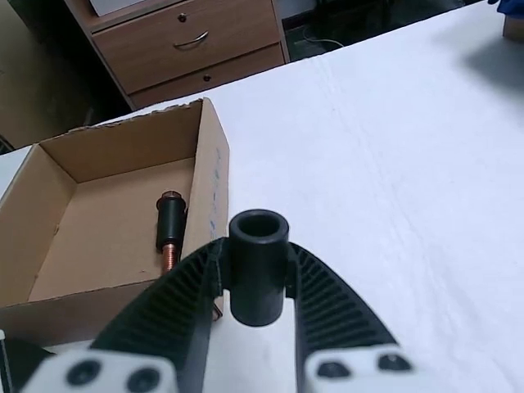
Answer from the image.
Can you tell how far the cardboard box located at (209, 172) is from the camera? (Unit: mm) Roughly is fine.
Approx. 231 mm

How far from the camera would you say the upright black sleeve located at (259, 271) is? (Unit: mm) Roughly is fine.
Approx. 120 mm

How wide is the upright black sleeve located at (259, 271) where the fingers would close on it? (Unit: mm) Roughly is fine.
Approx. 21 mm

